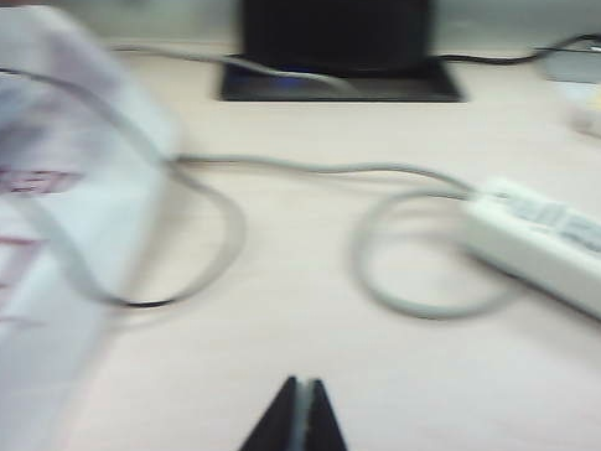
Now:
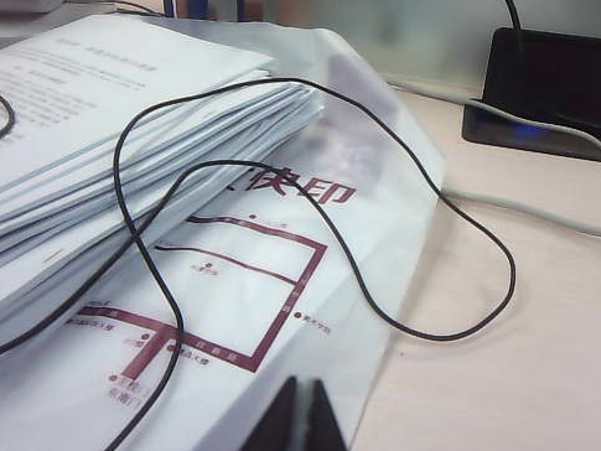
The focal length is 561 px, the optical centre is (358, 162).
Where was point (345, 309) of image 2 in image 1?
[58, 299]
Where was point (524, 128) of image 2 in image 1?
[276, 78]
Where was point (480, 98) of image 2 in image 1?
[237, 53]
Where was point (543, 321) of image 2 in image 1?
[268, 263]
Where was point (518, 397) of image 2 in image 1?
[235, 337]
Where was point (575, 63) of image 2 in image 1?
[318, 10]
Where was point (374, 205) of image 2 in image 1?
[97, 187]
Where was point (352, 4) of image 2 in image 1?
out of view
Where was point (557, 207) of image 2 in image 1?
[297, 153]
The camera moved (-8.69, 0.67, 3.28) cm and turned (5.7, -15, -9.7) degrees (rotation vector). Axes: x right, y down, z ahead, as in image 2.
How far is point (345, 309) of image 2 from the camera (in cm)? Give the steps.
Same point in image 1: (58, 299)
Lens distortion: small
Without the rotation = (58, 299) rotated by (-5.7, 15, 9.7) degrees = (201, 305)
Disparity in x = 201 - 345 = -144 px
Pixels from centre = 201 - 358 = -157 px
Depth = (focal length × move right - pixels from centre × move ahead) / disparity = (561 × (-8.69) - (-157) × 3.28) / (-144) = (-4875.09 - (-514.96)) / (-144) = -4360.13 / (-144) = 30.3 cm
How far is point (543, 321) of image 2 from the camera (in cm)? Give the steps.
Same point in image 1: (268, 263)
Lens distortion: small
Without the rotation = (268, 263) rotated by (-5.7, 15, 9.7) degrees = (394, 316)
Disparity in x = 394 - 543 = -149 px
Pixels from centre = 394 - 358 = 36 px
Depth = (focal length × move right - pixels from centre × move ahead) / disparity = (561 × (-8.69) - 36 × 3.28) / (-149) = (-4875.09 - 118.08) / (-149) = -4993.17 / (-149) = 33.5 cm
